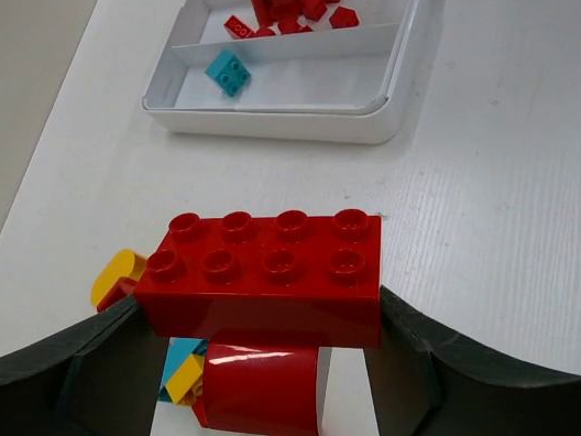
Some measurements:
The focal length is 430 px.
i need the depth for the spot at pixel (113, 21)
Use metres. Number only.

0.618

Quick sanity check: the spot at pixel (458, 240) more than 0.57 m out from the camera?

Nope.

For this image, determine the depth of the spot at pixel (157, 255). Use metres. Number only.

0.115

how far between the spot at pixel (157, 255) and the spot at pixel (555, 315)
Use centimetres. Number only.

25.7

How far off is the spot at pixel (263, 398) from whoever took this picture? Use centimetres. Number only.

10.7

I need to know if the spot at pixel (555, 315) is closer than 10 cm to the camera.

Nope.

